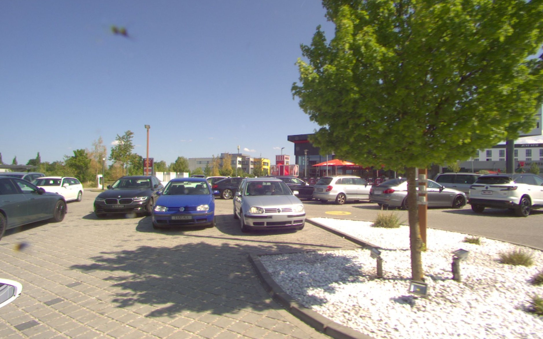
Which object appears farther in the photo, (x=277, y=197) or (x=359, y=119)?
(x=277, y=197)

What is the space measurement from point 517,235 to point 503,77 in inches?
268

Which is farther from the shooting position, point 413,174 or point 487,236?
point 487,236

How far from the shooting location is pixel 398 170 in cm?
341

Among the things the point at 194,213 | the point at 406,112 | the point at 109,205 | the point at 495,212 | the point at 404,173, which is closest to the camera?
the point at 406,112

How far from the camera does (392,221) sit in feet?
25.7

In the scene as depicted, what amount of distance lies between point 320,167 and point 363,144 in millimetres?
33987

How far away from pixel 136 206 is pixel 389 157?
368 inches

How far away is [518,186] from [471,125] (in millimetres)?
10948

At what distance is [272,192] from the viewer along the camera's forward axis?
30.6ft

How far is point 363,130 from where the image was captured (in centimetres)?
353

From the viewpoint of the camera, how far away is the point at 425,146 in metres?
3.01

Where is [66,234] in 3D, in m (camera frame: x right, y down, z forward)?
(-5.28, 1.60, 7.36)

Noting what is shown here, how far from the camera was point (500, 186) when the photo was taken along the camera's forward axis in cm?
1079

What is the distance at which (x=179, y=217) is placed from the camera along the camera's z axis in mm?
7561

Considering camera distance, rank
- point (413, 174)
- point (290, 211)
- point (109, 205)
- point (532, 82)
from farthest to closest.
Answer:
point (109, 205)
point (290, 211)
point (413, 174)
point (532, 82)

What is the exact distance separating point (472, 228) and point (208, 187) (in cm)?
811

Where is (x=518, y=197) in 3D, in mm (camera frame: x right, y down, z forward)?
(9162, 988, 10476)

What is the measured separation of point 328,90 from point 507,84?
1.57 m

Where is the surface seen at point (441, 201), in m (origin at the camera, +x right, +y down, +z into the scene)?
(7.94, 1.43, 13.23)

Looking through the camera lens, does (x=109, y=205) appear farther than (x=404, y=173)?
Yes

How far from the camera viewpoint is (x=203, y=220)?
25.6 ft

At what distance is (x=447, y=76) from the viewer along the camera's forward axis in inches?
101
